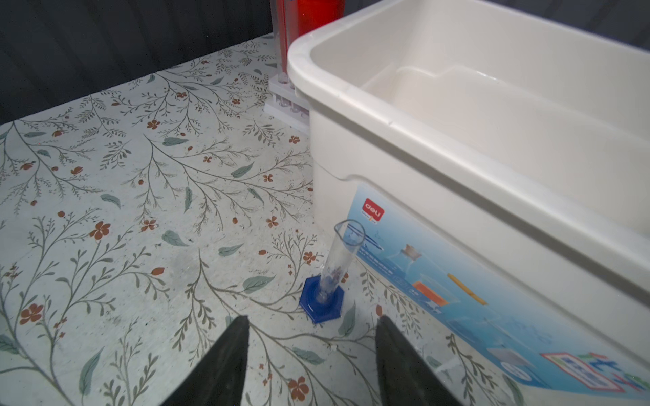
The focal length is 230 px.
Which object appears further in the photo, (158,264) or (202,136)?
(202,136)

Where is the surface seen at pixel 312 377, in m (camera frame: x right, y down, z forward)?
(0.000, 0.139, 0.188)

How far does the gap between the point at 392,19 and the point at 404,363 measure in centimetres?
24.5

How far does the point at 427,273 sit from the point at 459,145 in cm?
11.3

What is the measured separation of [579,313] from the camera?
4.47 inches

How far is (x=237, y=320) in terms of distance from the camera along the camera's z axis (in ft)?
0.293

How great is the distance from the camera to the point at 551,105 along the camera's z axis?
9.01 inches

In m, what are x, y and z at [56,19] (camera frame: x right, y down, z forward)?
(-0.362, -0.236, 0.320)

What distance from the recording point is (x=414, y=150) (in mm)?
101

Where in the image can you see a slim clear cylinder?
(330,267)

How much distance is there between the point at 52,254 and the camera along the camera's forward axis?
22.3 centimetres

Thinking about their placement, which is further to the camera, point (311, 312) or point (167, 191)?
point (167, 191)

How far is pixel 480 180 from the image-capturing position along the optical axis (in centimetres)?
9.0

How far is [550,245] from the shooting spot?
3.83 inches

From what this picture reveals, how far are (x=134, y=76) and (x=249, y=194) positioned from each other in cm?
35.7

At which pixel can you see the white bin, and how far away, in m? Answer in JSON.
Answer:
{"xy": [397, 122], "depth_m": 0.101}

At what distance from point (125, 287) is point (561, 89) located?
0.451m

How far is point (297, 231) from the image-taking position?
260 millimetres
